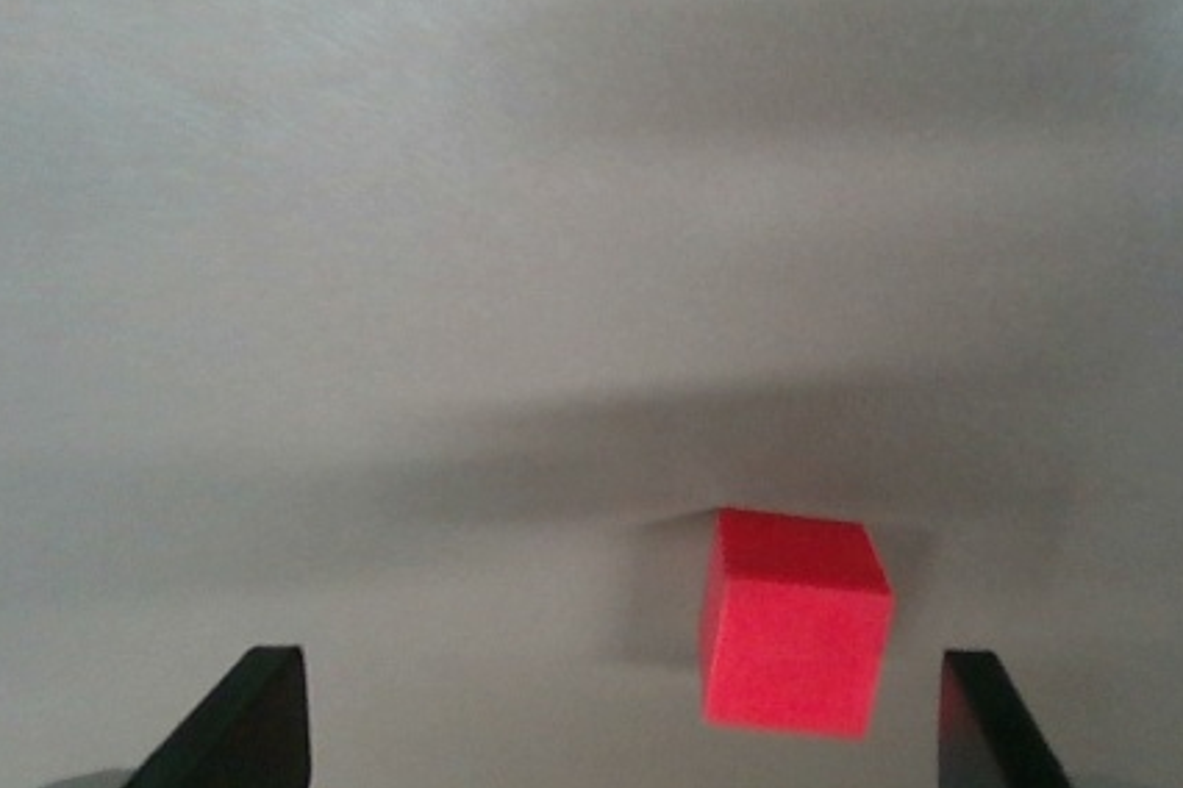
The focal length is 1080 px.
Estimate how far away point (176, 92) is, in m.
0.215
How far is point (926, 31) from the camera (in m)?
0.220
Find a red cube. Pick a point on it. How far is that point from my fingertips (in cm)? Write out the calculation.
Where the fingertips would meet: pixel (627, 718), depth ≈ 16.4 cm
Red cube: pixel (792, 631), depth ≈ 21.5 cm
Forward = object depth − fingertip depth = 21.5 − 16.4 = 5.1 cm
Right of the fingertips ≈ 3.0 cm
Down from the fingertips ≈ 0.2 cm
Total distance = √(forward² + right² + down²) = √(5.1² + 3.0² + 0.2²) = 5.9 cm
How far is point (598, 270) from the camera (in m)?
0.231
